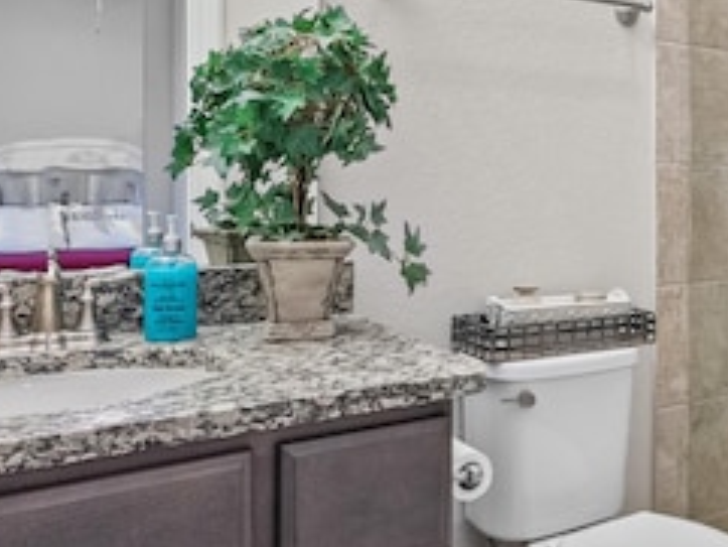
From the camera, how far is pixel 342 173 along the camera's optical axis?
1.59 meters

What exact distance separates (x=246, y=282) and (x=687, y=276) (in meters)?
1.01

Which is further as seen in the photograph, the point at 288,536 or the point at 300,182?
the point at 300,182

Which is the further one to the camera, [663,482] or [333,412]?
[663,482]

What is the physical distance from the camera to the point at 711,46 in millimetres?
1812

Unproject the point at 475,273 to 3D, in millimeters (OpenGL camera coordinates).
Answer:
(232, 2, -1712)

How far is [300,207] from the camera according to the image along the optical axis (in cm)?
136

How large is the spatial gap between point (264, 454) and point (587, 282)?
1005 mm

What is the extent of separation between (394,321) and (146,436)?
775 mm

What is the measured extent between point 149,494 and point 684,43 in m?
1.48

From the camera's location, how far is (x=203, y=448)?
0.99 metres

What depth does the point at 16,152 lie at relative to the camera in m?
1.46

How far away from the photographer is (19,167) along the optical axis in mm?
1463

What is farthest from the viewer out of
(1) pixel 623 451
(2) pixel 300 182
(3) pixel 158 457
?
(1) pixel 623 451

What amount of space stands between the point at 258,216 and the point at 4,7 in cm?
50

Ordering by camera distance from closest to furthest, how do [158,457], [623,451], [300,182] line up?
[158,457] → [300,182] → [623,451]

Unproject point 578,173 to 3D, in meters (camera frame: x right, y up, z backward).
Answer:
(0.46, 0.21, -1.77)

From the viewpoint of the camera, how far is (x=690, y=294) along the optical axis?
1.90 m

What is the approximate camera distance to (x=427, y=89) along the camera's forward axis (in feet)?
5.37

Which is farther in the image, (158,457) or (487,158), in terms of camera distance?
(487,158)

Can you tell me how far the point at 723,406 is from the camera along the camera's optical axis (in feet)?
6.21

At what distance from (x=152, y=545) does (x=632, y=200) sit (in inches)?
49.2

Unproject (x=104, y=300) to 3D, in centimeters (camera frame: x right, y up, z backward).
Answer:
(-36, -3, -142)
